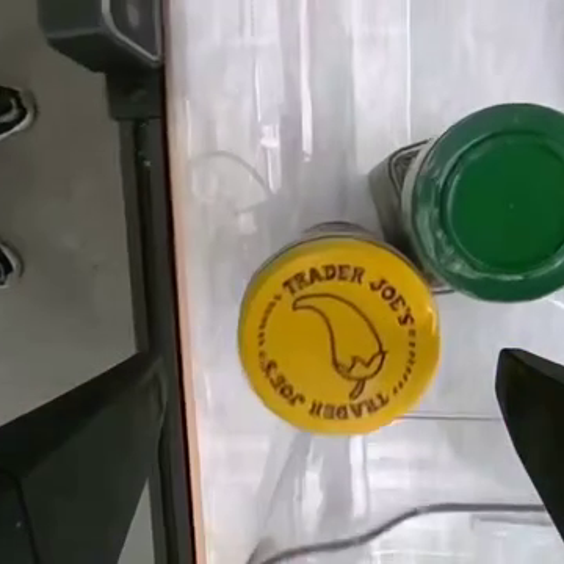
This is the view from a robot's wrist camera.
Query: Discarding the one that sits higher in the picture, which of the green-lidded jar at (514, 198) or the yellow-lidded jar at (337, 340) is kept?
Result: the yellow-lidded jar
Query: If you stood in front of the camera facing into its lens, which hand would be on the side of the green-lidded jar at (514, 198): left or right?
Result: left
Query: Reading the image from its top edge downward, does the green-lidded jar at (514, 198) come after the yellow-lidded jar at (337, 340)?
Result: no
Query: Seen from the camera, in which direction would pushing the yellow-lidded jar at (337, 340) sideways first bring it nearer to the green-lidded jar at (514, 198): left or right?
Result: right
